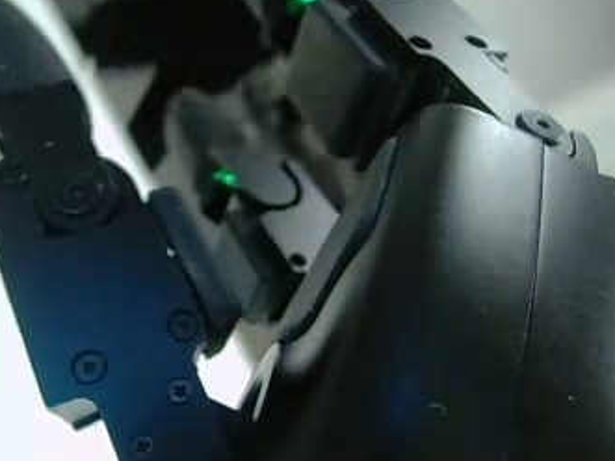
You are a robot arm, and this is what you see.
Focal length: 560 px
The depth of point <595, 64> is three thousand five hundred seventy-two millimetres.
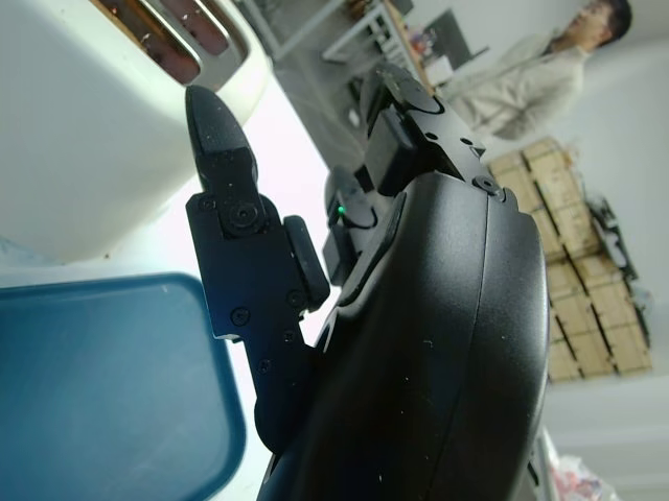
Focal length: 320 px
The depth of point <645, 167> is two thousand five hundred ninety-one millimetres.
